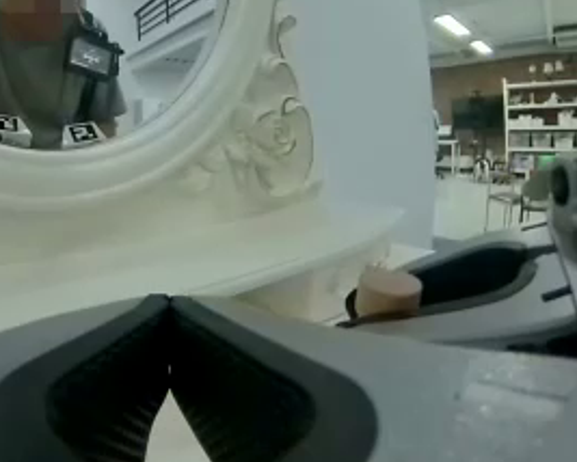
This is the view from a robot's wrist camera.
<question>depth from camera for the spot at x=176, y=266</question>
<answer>25.9 cm</answer>
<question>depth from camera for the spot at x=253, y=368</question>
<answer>7.6 cm</answer>
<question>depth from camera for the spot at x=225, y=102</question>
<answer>33.0 cm</answer>
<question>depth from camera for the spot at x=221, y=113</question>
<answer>32.9 cm</answer>
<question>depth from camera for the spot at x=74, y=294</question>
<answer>19.4 cm</answer>
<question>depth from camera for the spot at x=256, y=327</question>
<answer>9.3 cm</answer>
